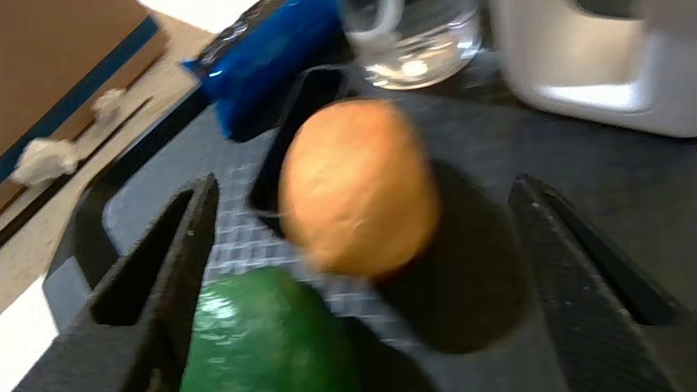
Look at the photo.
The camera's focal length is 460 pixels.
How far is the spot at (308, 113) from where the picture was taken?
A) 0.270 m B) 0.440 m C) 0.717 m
A
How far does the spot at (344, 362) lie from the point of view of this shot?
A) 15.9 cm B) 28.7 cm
A
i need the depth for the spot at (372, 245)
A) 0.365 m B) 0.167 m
B
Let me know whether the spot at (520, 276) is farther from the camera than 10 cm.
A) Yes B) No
A
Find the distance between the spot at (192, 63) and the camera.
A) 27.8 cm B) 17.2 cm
A
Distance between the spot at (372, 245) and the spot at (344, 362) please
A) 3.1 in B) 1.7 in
B
